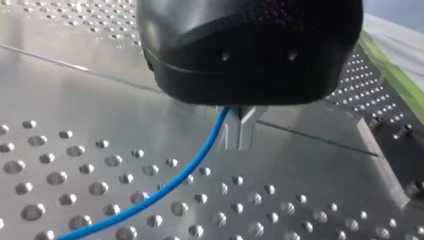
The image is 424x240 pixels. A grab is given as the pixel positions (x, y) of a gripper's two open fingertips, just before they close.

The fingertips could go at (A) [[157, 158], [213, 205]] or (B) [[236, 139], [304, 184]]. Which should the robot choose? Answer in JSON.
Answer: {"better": "A", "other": "misses"}

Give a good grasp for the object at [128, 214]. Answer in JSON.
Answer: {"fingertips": [[151, 177], [186, 212]]}

